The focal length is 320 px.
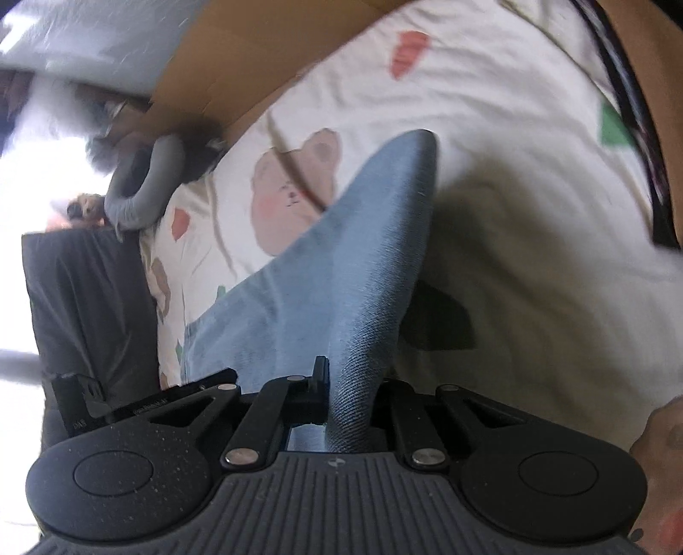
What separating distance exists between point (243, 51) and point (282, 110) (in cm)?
15.0

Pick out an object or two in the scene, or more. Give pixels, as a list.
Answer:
- denim [342, 265]

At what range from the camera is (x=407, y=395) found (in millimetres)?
88

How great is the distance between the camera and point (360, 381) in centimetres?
9.4

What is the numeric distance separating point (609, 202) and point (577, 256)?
0.143 ft

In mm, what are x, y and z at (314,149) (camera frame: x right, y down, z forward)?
(-37, -180, 371)

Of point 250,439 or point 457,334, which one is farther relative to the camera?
point 457,334

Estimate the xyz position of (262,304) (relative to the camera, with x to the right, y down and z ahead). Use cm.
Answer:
(-8.8, 1.3, 33.7)

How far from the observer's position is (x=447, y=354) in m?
0.217

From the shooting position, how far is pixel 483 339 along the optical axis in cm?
20.0

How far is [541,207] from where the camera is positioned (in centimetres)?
17.7

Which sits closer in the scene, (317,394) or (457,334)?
(317,394)

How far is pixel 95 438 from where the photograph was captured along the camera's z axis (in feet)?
0.164

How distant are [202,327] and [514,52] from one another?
51.5cm

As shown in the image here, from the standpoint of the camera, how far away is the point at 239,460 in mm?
54

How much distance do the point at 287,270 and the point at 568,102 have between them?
29.2 centimetres

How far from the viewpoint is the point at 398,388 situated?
0.094 metres

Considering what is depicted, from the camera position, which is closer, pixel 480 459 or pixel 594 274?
pixel 480 459
